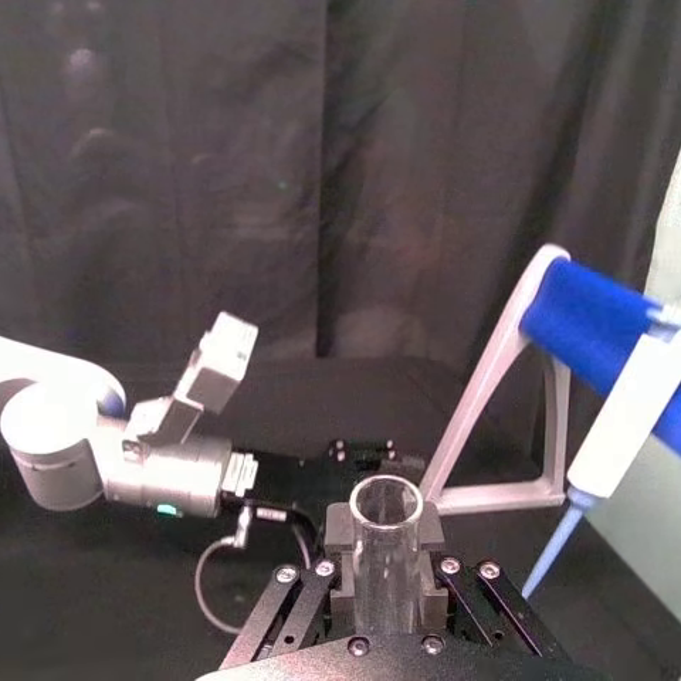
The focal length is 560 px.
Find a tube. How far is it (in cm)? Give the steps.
Location: (386, 502)
Edges: (354, 555), (417, 553)
Size in pixels = √((417 - 354)² + (555 - 553)²) = 63 px
Real size ≈ 1.6 cm
Depth = focal length × real size / size in pixels = 560 × 1.6 / 63 = 14.2 cm
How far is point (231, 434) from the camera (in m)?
0.67
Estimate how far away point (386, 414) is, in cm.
73.4
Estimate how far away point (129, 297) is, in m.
0.77
